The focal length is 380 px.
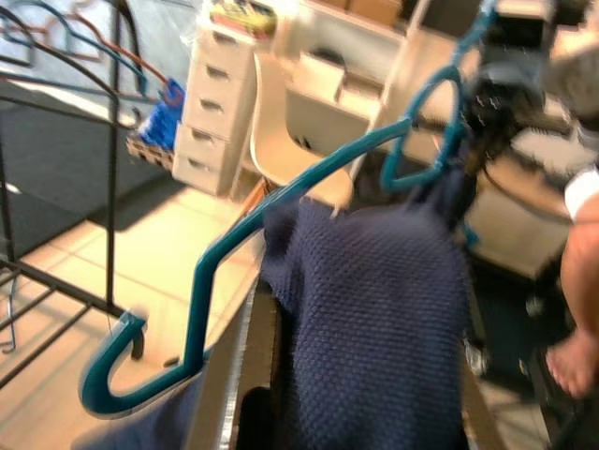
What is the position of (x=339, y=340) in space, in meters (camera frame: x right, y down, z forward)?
(0.006, 0.020, 0.065)

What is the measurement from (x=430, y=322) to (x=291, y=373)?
2.6cm

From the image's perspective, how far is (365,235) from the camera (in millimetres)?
75

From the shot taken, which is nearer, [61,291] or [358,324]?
[358,324]

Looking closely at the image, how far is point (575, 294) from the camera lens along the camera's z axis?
88.6cm

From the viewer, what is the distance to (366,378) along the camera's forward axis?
2.39 inches

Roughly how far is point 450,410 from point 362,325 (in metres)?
0.02

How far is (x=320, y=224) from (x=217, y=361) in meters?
0.03

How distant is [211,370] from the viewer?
6.5 centimetres

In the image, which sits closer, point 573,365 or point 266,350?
point 266,350

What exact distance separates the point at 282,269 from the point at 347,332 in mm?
17

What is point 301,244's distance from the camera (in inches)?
2.88

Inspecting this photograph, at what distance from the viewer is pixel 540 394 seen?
3.054 feet

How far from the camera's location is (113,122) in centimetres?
76.8

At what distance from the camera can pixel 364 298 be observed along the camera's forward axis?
0.07 meters

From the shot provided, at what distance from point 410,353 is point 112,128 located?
84.0 cm

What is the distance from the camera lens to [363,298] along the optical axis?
0.07 metres

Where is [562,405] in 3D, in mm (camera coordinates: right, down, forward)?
(603, 428, 892)

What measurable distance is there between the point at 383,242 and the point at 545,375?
1114 mm

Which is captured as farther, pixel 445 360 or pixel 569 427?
pixel 569 427

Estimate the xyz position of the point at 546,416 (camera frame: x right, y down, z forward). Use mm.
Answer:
(578, 464, 911)
